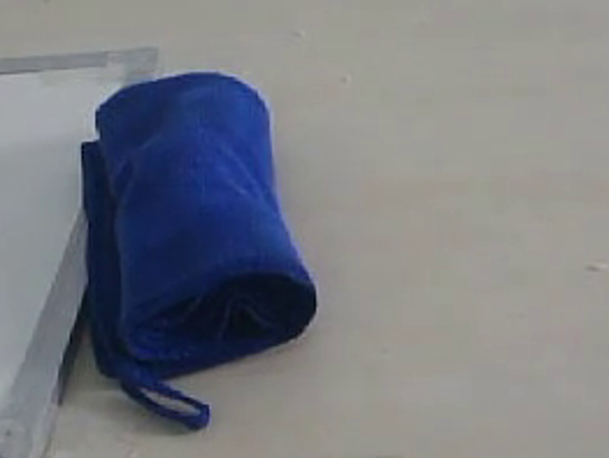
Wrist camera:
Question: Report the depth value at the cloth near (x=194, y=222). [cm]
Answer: 39.1 cm

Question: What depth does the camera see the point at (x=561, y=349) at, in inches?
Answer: 15.0 in

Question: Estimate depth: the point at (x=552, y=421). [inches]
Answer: 14.0 in

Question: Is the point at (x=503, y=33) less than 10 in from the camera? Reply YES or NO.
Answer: NO

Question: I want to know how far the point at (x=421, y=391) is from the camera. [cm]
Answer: 37.4 cm

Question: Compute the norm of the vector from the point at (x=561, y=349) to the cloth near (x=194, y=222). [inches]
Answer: 5.2 in

